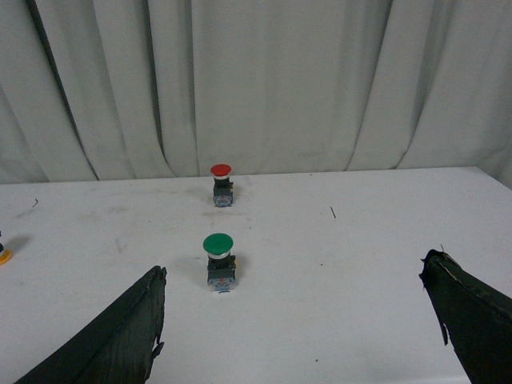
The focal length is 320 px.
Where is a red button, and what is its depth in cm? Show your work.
Pixel: (219, 170)
Endpoints: (210, 170), (230, 170)
Size in pixels = 230 - 210 = 20 px
True size: about 3.7 cm
Depth = focal length * true size / size in pixels = 320 * 3.7 / 20 = 59.2 cm
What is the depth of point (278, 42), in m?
0.556
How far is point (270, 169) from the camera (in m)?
0.716
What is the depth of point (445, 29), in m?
0.558
